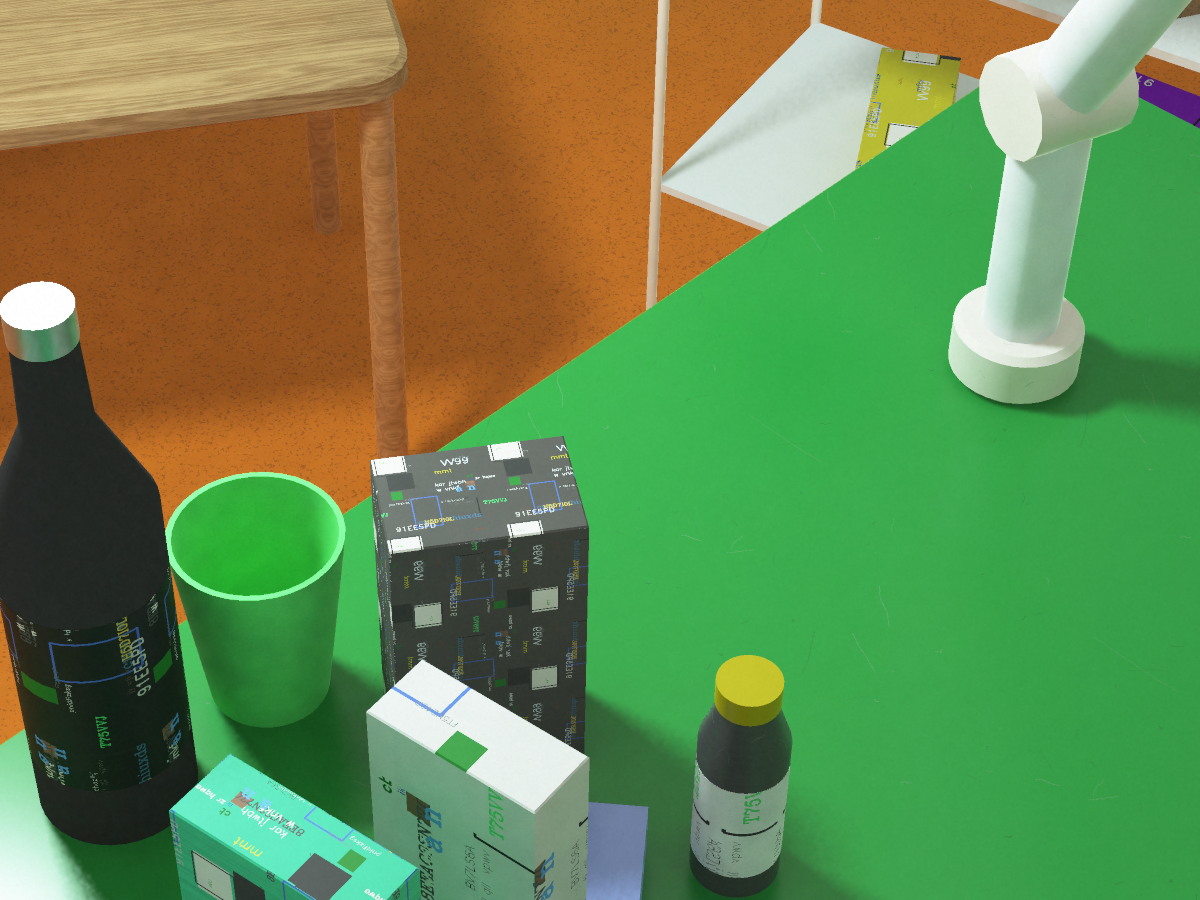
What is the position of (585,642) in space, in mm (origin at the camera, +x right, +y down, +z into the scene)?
(-7, 89, 1212)

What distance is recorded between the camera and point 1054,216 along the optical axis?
1.392 meters

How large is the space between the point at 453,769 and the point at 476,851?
0.047 m

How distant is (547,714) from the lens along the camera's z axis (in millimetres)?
1242

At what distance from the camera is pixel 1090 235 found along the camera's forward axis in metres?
1.579

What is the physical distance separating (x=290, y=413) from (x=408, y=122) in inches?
17.91

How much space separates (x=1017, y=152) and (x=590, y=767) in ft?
1.272

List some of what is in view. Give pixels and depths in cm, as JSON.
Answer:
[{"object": "cup", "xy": [256, 555], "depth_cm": 129.5}, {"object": "box", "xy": [487, 575], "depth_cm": 116.8}]

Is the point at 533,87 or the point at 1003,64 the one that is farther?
the point at 533,87

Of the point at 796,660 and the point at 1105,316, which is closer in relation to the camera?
the point at 796,660

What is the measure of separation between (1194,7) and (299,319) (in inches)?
38.29

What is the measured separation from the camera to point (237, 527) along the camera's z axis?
1.282 m

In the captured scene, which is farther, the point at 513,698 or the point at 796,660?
the point at 796,660

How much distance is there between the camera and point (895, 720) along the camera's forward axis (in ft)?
4.265

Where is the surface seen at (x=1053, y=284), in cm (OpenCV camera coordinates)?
(24.6, -9.0, 142.7)

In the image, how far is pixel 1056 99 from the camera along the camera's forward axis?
4.363ft

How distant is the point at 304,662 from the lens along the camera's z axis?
4.131 ft

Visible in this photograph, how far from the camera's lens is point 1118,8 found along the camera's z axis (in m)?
1.256
